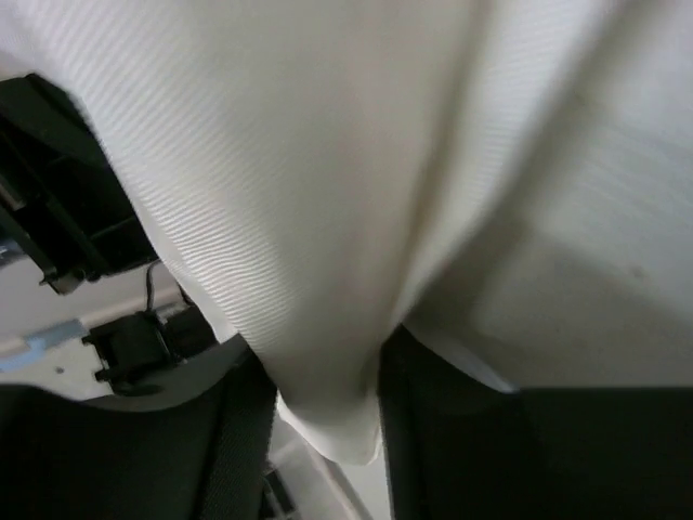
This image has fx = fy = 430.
Seen from the camera, the point at (557, 63) lies at a depth of 2.6 inches.
The distance between the lens and the point at (538, 158) is 3.0 inches.
Of the point at (29, 89) and the point at (454, 40), nearest the camera position is the point at (454, 40).
With the point at (191, 234) set to zero depth, the point at (92, 135) sits at 4.7 inches.
The estimated depth of the point at (35, 400) from the camera is 1.4 inches.
In the real scene, the point at (92, 135) and the point at (191, 234) are separated by 6.4 inches, point to point.
